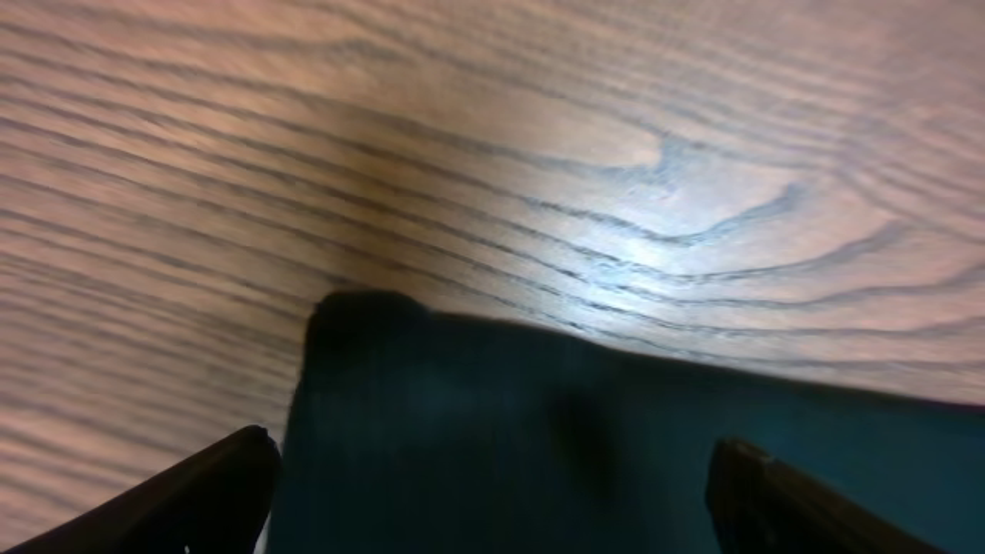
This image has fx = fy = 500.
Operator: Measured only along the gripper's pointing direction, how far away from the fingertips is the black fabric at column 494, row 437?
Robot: 1.3 in
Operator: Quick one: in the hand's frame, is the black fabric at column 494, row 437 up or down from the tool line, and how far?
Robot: down: 1.1 in
